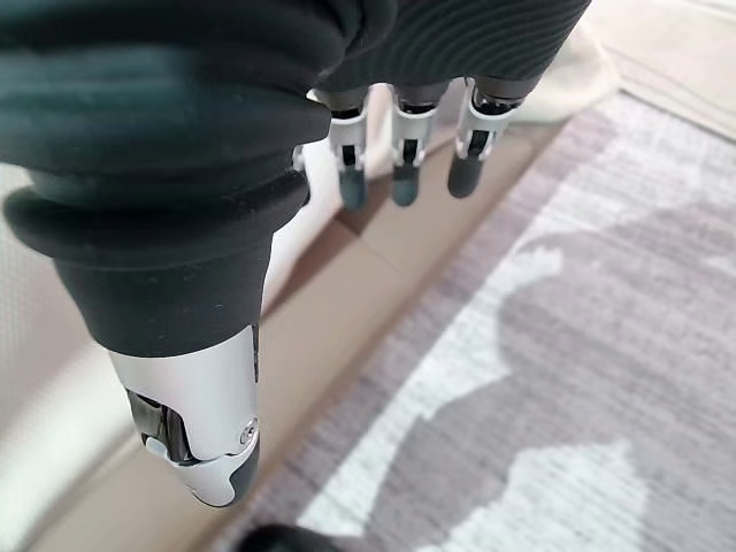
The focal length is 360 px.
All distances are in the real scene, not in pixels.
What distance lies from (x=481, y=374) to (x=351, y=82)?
0.433 meters

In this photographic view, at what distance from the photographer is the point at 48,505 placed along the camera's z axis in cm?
22.7

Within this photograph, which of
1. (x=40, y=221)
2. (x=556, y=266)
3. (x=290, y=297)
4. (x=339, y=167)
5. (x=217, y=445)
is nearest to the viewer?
(x=40, y=221)

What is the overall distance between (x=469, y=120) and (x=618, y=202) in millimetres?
550

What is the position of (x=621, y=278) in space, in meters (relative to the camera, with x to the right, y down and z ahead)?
(0.382, -0.021, 0.514)

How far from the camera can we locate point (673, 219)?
0.544 m

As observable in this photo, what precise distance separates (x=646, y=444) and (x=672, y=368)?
0.352 ft

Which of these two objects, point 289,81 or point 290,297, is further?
point 290,297

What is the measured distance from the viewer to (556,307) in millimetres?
501

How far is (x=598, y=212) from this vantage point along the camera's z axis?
555 mm

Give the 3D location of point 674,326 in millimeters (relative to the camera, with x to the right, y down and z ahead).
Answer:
(432, 43, 485)

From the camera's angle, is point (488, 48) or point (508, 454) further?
point (508, 454)

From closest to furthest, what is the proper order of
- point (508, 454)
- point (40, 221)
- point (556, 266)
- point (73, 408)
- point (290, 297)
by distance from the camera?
point (40, 221) → point (73, 408) → point (290, 297) → point (508, 454) → point (556, 266)

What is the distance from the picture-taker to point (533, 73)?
0.355 feet

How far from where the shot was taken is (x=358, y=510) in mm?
416

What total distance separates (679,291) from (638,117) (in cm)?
32.0

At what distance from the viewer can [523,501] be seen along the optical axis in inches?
16.22

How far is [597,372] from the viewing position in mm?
466

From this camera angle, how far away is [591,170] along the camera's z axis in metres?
0.584

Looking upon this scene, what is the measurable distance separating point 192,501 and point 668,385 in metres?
0.549

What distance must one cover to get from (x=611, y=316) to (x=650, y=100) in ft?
1.398

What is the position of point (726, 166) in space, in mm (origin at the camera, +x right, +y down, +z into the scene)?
(603, -205, 574)

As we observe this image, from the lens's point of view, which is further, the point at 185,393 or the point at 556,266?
the point at 556,266
